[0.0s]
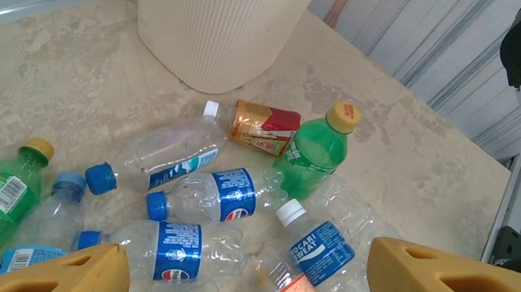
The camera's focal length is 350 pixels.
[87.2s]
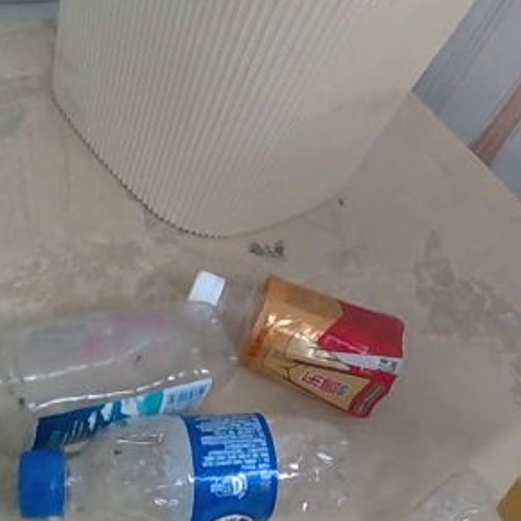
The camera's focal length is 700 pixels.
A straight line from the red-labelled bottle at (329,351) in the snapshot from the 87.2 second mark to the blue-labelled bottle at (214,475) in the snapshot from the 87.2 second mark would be one hundred ten millimetres long.
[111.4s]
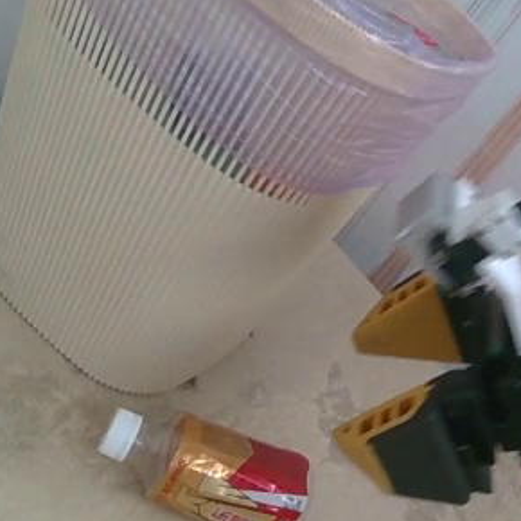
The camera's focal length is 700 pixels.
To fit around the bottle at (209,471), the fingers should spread fifty-nine millimetres.
